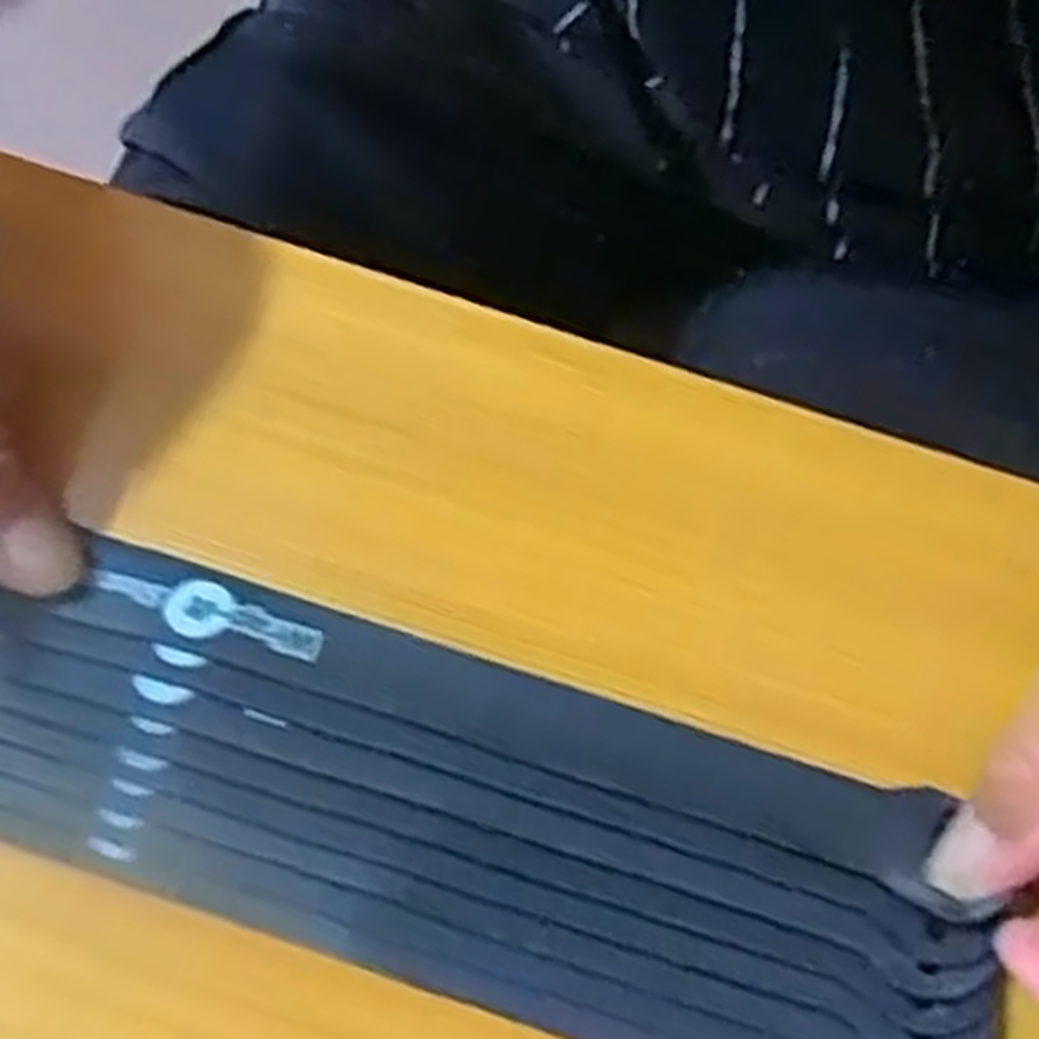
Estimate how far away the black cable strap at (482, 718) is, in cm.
25.8
